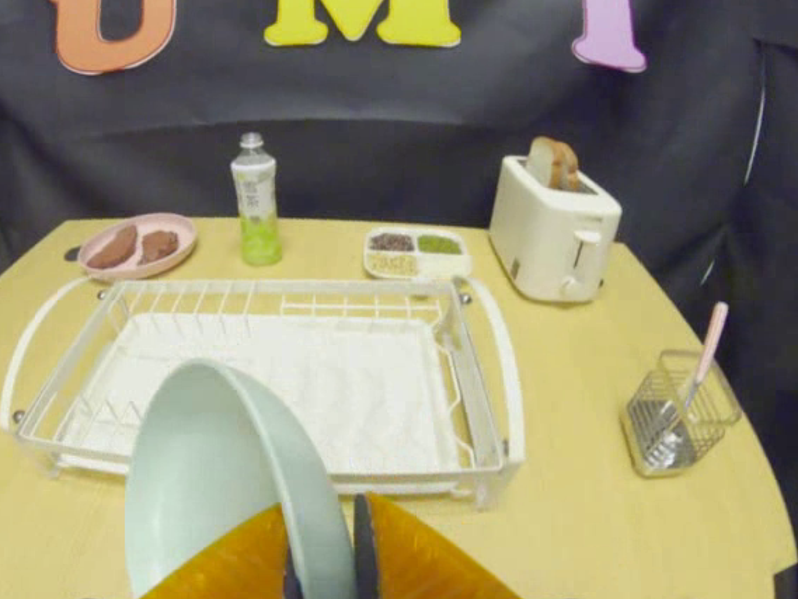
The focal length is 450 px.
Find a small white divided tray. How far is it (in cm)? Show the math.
Position in the image: (417, 253)
Edges: (363, 253), (466, 253)
Apparent size = 466 - 363 = 103 px
Physical size ~ 17.1 cm
Distance from the camera = focal length * physical size / apparent size = 450 * 17.1 / 103 = 74.7 cm
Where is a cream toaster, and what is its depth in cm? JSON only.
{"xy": [554, 225], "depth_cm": 52.9}
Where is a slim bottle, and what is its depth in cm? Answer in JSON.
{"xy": [255, 201], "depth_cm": 61.9}
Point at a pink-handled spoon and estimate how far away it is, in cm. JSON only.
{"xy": [703, 357], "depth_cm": 32.6}
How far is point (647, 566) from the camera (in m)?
0.275
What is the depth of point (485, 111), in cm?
75.2
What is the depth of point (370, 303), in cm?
60.0
